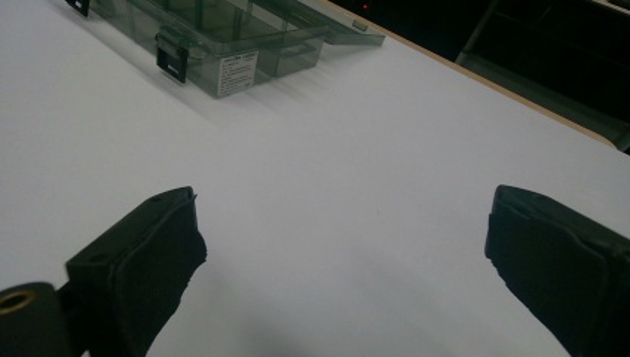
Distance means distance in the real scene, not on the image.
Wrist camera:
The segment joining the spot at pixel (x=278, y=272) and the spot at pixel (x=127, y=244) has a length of 93 millimeters.
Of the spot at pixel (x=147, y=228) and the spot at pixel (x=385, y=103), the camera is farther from the spot at pixel (x=385, y=103).
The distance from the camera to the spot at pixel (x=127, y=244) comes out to 62 millimeters.
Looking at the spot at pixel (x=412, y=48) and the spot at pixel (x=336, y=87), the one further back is the spot at pixel (x=412, y=48).
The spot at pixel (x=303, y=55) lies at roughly 284 millimeters from the camera.
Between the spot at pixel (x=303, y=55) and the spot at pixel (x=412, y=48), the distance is 241 millimeters.
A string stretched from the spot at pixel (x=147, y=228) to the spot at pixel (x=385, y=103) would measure 264 millimeters.
